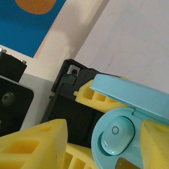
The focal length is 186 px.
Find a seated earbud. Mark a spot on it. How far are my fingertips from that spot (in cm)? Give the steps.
Where the fingertips would meet: at (103, 128), depth ≈ 9.4 cm
Seated earbud: at (116, 135), depth ≈ 10.0 cm
Forward = object depth - fingertip depth = 10.0 - 9.4 = 0.6 cm
Right of the fingertips ≈ 0.7 cm
Down from the fingertips ≈ 0.6 cm
Straight-line distance = √(forward² + right² + down²) = √(0.6² + 0.7² + 0.6²) = 1.1 cm
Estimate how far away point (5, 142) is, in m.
0.066
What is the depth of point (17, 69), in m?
0.135
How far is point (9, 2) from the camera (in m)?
0.604
